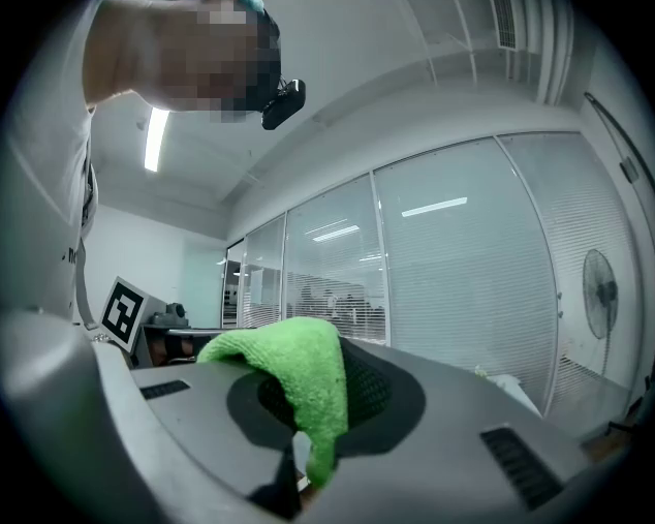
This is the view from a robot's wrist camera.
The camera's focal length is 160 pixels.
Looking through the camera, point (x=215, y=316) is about 2.58 metres away.
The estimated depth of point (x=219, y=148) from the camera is 1.80 metres.
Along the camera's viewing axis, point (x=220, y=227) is 2.88 metres out.
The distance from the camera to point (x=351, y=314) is 1.12 metres.
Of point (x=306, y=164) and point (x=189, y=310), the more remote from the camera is point (x=189, y=310).
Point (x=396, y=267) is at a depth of 0.98 metres.
